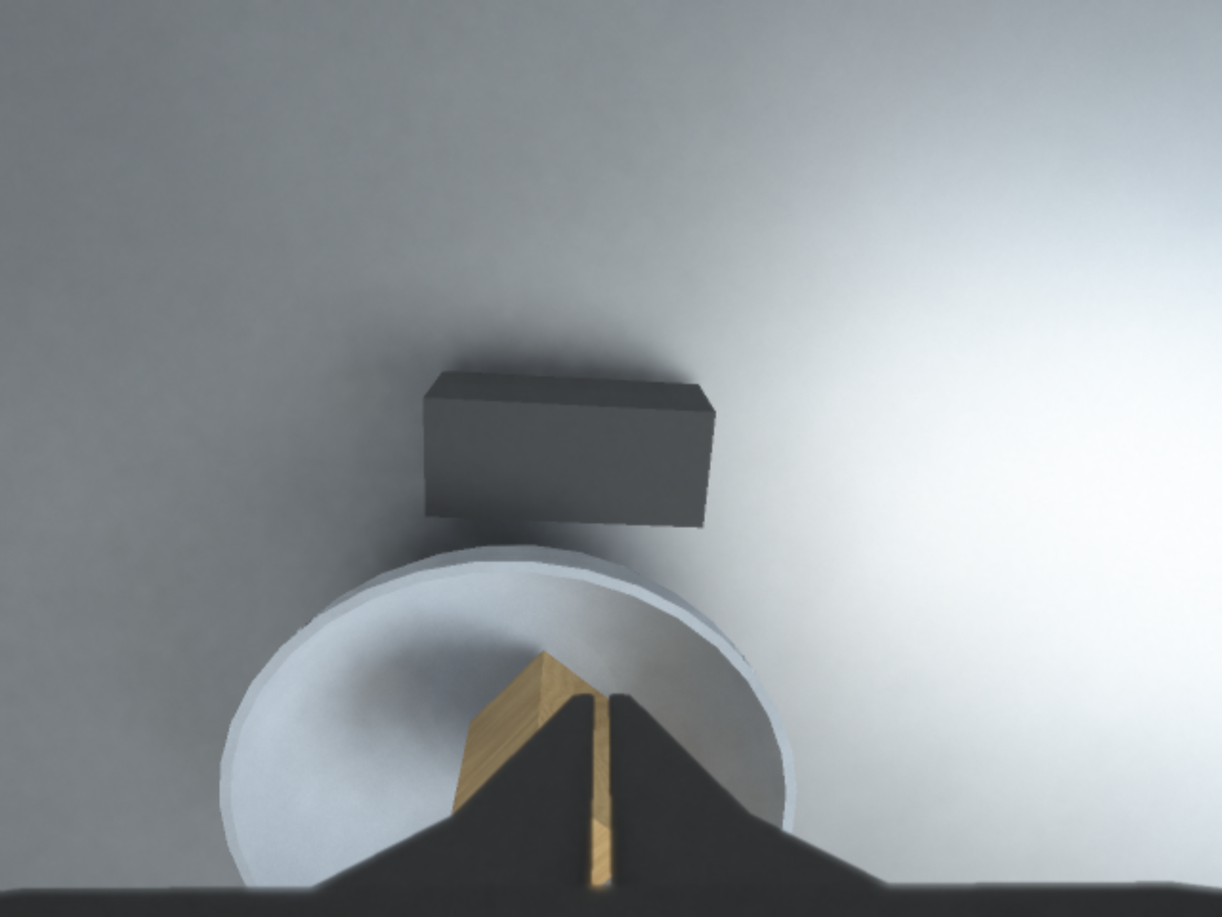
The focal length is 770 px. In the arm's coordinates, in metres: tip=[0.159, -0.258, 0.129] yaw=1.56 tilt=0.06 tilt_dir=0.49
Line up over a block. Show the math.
Block: at (566, 449)
Spot straight below the gripper: (590, 445)
Gap right in the picture ≈ -0.007 m
Gap up in the picture ≈ -0.001 m
Picture right, in the arm's axes = (cos(yaw), sin(yaw)) = (cos(1.56), sin(1.56)) = (0.011, 1.000)
Picture up, in the arm's axes = (-sin(yaw), cos(yaw)) = (-1.000, 0.011)
Move = gap right · picture right + gap up · picture up = -0.007 · (0.011, 1.000) + (-0.001) · (-1.000, 0.011) = (0.001, -0.007) m
Target = tip + move = (0.159, -0.258) + (0.001, -0.007) = (0.160, -0.265) m
Length of the move = √(0.001² + (-0.007)²) = 0.007 m
Already lined up (within 0.02 m)? 0.007 < 0.02, so yes
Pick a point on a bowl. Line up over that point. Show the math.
Bowl: at (436, 665)
Spot straight below the gripper: (590, 445)
Gap right in the picture ≈ -0.052 m
Gap up in the picture ≈ -0.085 m
Picture right, in the arm's axes = (cos(yaw), sin(yaw)) = (cos(1.56), sin(1.56)) = (0.011, 1.000)
Picture up, in the arm's axes = (-sin(yaw), cos(yaw)) = (-1.000, 0.011)
Move = gap right · picture right + gap up · picture up = -0.052 · (0.011, 1.000) + (-0.085) · (-1.000, 0.011) = (0.084, -0.053) m
Target = tip + move = (0.159, -0.258) + (0.084, -0.053) = (0.243, -0.311) m
Length of the move = √(0.084² + (-0.053)²) = 0.099 m
Already lined up (within 0.02 m)? 0.099 ≥ 0.02, so no
